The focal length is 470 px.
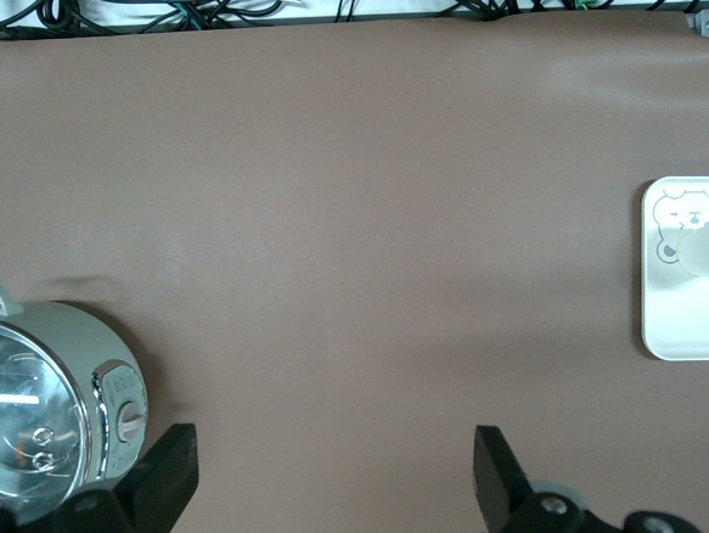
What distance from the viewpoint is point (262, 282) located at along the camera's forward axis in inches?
22.41

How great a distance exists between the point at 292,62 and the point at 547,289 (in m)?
0.41

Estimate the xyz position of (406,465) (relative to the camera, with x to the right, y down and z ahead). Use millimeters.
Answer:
(63, 240, 563)

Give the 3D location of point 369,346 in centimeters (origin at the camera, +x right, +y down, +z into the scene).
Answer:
(1.8, 9.6, 56.6)

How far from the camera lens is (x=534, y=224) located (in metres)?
0.56

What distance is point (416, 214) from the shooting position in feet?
1.86

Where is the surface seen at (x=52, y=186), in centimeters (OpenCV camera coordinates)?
(-36.4, -9.6, 57.5)

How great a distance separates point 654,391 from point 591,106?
35.5 centimetres

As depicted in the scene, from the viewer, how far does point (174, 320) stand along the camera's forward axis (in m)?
0.57

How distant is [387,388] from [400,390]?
1.6cm

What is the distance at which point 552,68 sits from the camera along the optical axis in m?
0.57

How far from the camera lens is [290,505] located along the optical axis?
1.852 ft

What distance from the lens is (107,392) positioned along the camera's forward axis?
47.1 centimetres

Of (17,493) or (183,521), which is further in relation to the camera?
(183,521)

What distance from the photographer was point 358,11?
22.74 inches

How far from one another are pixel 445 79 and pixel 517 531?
0.56 m

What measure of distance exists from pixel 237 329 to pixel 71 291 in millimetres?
207

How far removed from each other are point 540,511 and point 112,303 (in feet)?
1.89

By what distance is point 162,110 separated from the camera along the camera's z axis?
57.4 centimetres

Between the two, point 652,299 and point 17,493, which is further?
point 652,299
